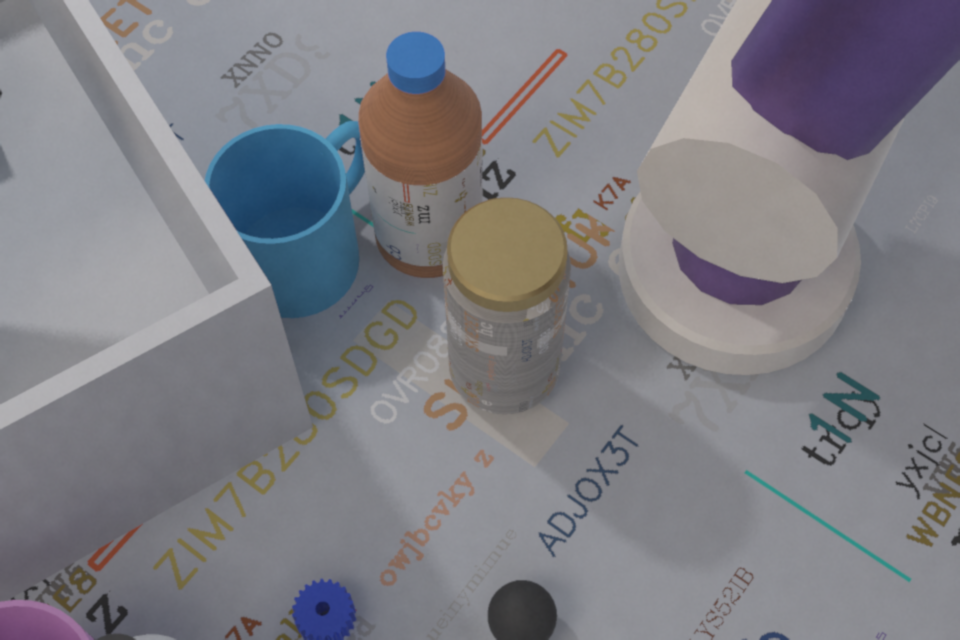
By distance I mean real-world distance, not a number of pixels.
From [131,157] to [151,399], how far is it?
0.226 meters

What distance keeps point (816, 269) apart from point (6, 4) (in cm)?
58.4

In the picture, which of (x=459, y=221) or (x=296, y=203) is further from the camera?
(x=296, y=203)

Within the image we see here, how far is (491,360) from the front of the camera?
713mm

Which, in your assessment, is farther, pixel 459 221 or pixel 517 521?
pixel 517 521

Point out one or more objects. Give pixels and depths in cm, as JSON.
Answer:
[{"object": "gear", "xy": [320, 603], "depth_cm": 71.4}, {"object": "jar", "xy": [506, 304], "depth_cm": 66.1}]

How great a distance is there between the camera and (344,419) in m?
0.780

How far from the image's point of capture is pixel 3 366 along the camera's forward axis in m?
0.794

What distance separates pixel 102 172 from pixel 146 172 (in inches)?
3.55

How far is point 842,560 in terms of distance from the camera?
0.740 metres

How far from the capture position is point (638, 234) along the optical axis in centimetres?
79.6

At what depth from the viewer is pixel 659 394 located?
2.579ft

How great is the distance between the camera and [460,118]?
0.714 m

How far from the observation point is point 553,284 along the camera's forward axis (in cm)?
66.4

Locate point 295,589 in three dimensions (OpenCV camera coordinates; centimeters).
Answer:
(-10.1, 14.7, 73.4)

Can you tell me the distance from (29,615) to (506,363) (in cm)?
27.0

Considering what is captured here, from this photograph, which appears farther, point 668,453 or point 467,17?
point 467,17

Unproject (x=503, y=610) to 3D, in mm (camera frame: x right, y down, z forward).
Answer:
(12, 150, 693)
